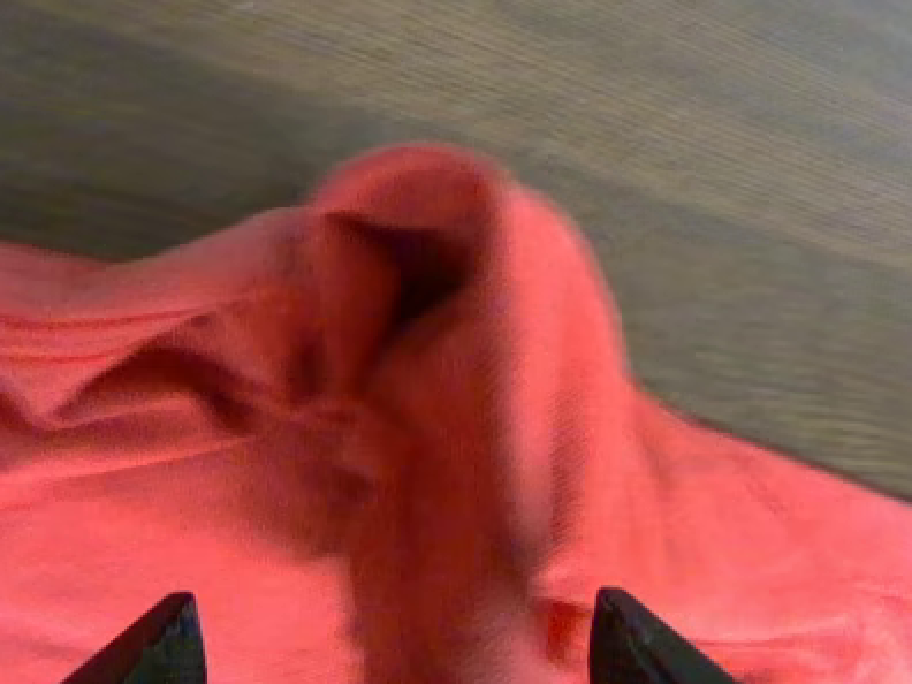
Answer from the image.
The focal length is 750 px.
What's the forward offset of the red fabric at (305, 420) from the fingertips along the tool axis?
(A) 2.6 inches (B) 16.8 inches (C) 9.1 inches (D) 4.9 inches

(A)

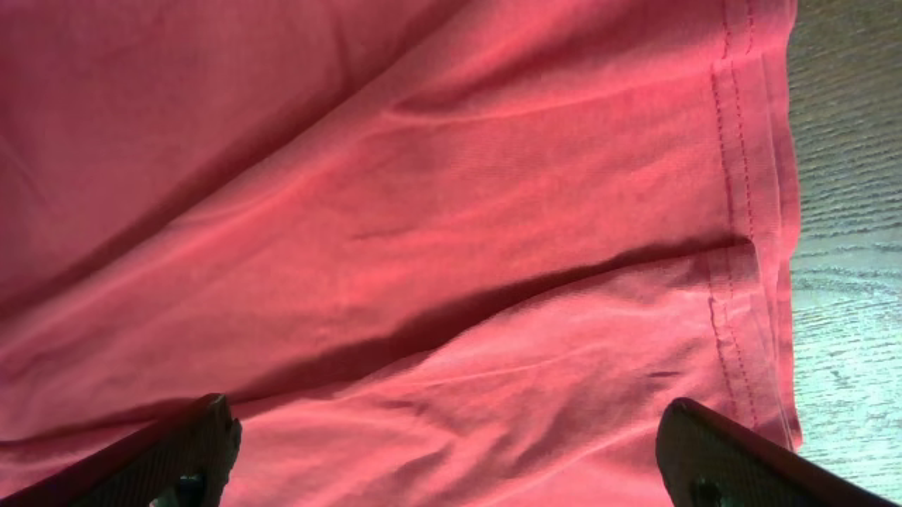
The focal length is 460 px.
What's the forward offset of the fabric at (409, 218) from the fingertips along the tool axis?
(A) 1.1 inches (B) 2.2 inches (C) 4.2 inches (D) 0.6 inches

(C)

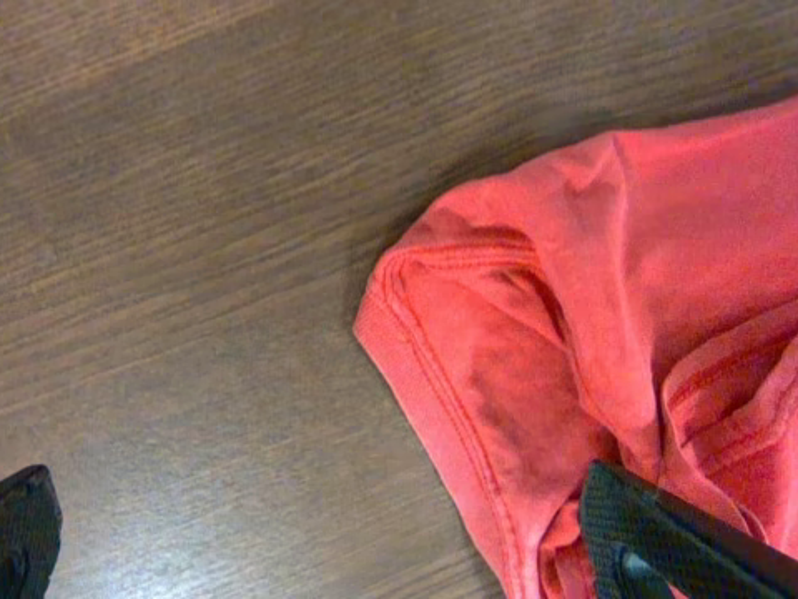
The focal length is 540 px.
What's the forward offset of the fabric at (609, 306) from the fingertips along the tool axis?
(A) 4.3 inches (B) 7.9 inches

(A)

